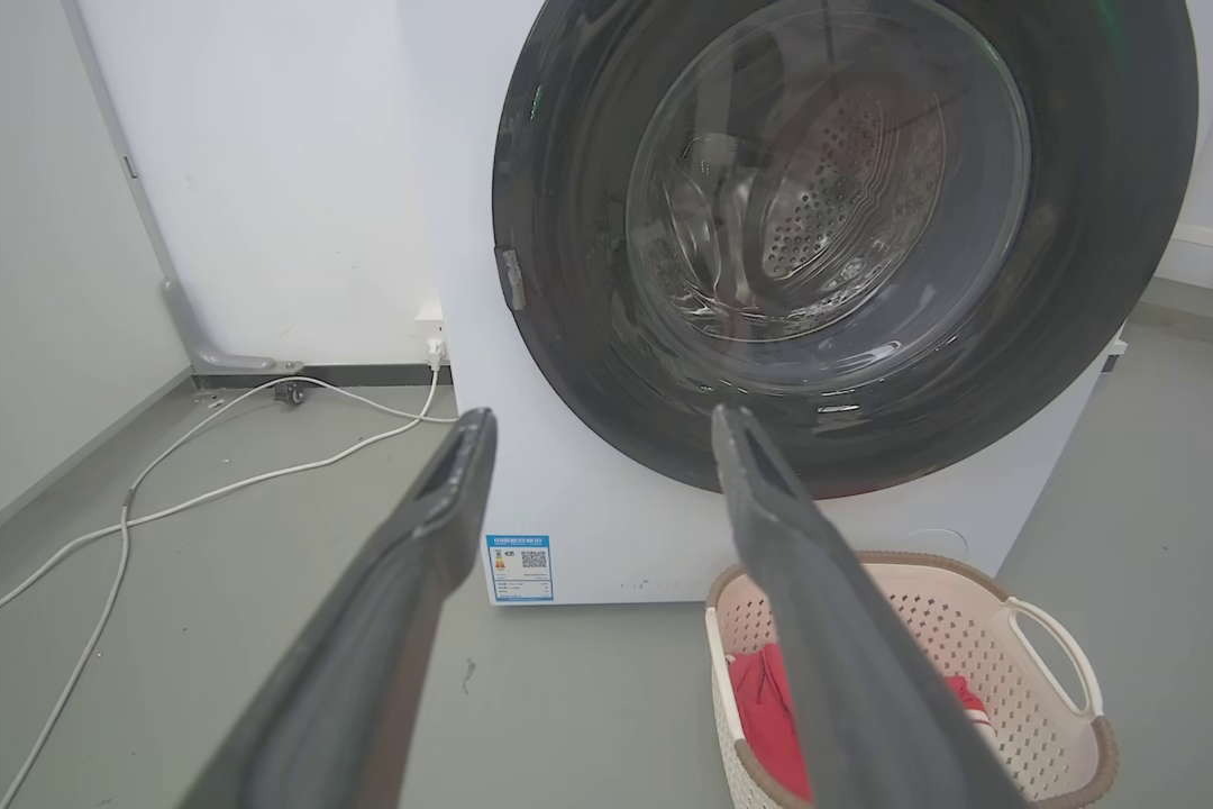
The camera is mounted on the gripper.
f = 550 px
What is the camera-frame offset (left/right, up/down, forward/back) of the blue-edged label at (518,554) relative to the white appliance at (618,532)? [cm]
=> left by 11.4 cm, down by 3.1 cm and forward by 1.8 cm
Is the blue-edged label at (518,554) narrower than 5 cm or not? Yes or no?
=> no
